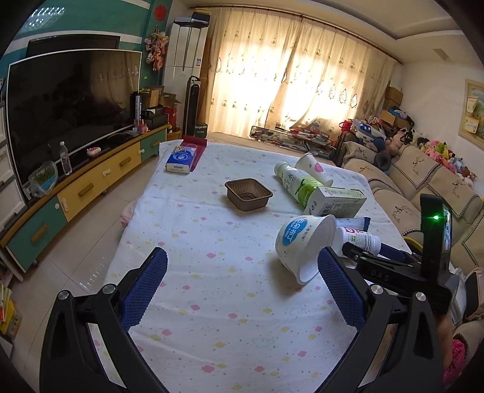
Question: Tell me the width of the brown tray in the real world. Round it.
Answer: ~8 centimetres.

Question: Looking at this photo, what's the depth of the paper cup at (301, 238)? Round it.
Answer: ~19 centimetres.

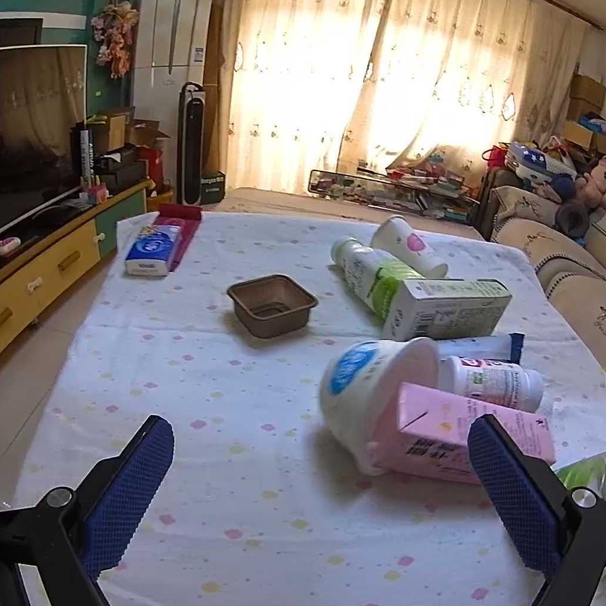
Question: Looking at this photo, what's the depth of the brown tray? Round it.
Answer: ~32 centimetres.

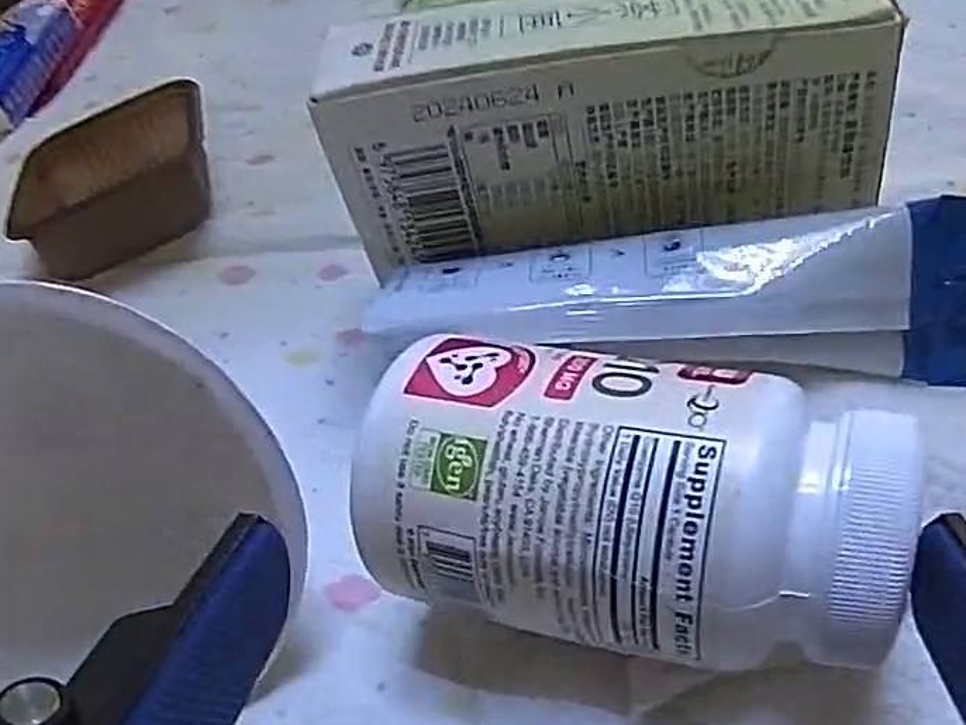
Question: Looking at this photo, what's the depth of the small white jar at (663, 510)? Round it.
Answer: ~11 centimetres.

